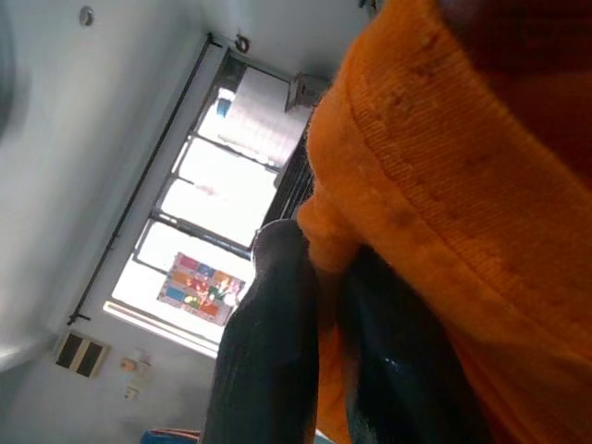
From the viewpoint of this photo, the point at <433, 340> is 59 millimetres away.
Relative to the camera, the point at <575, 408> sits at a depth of 62 millimetres.
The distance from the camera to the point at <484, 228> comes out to 54 millimetres.
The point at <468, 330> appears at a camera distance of 60 millimetres.
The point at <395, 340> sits 59 millimetres from the camera.
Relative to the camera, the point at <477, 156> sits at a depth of 53 millimetres.
